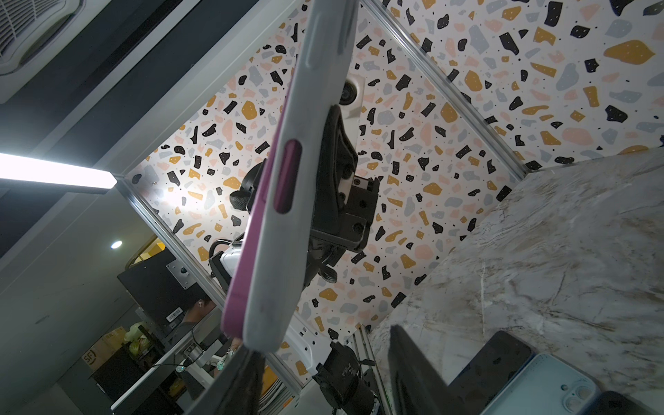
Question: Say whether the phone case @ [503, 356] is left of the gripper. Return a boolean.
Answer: false

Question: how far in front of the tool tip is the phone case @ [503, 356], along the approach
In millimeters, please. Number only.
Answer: 161

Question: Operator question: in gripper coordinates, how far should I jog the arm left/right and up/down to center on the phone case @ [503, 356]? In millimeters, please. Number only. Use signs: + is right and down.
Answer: (280, 275)

